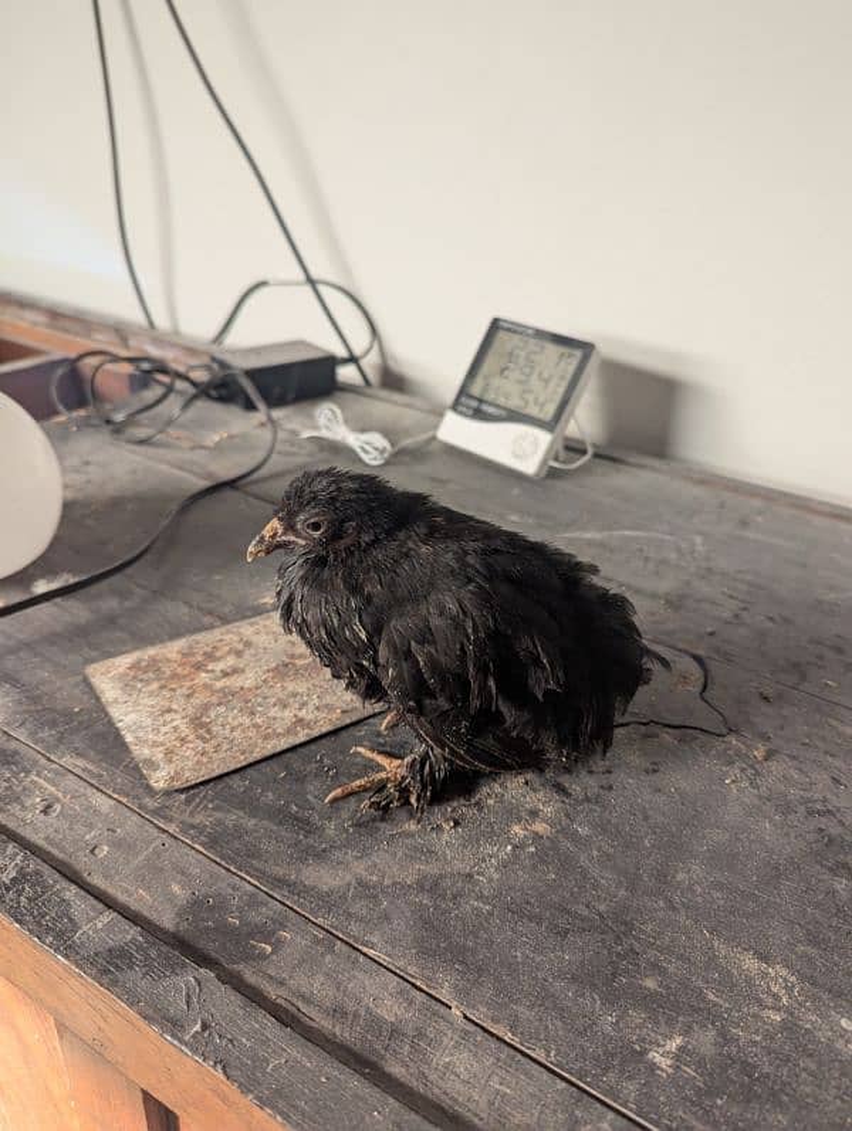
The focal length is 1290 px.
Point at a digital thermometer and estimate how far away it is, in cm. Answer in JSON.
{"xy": [519, 396], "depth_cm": 103.4}
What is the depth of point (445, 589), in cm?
68.6
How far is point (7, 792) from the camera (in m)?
0.712
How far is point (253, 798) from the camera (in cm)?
71.2
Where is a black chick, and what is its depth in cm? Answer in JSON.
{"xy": [452, 630], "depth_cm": 67.8}
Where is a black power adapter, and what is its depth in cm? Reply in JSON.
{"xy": [277, 372], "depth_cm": 112.9}
